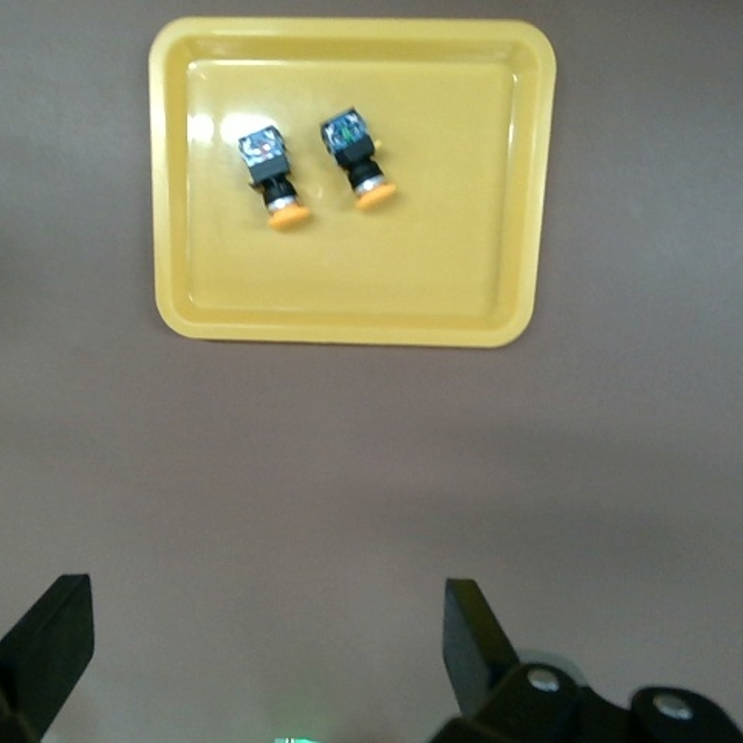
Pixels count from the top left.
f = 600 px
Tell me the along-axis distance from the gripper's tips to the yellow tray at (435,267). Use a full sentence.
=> For the fingertips to be even with the yellow tray at (435,267), the arm must advance 397 mm.
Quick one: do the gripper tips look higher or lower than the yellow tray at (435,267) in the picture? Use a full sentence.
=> In the picture, the gripper tips appear lower than the yellow tray at (435,267).
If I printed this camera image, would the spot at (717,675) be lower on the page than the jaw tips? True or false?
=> True.
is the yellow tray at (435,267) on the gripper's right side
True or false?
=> True.
